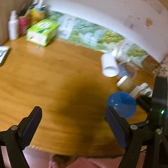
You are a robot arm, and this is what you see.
* **est. distance the point at (46, 65) to the green tissue box at (42, 32):** 0.129 m
* **the green tissue box at (42, 32)/the point at (139, 124) closer to camera:** the point at (139, 124)
* **the point at (76, 77) distance to camera:** 0.323 m
